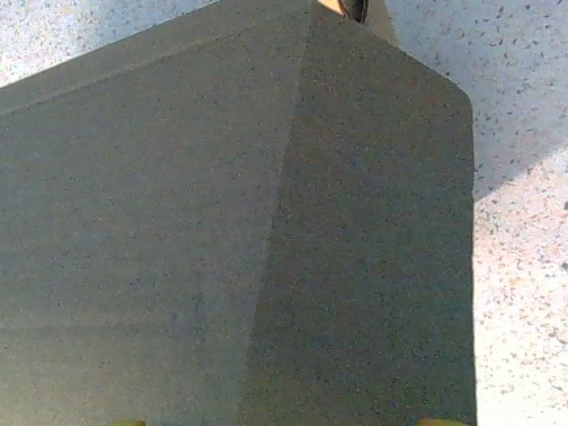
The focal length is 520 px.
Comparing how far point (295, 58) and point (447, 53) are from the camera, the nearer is point (295, 58).
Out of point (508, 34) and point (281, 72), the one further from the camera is point (508, 34).
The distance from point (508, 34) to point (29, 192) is 9 inches.
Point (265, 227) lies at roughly 4 inches from the camera.
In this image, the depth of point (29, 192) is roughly 7 inches.
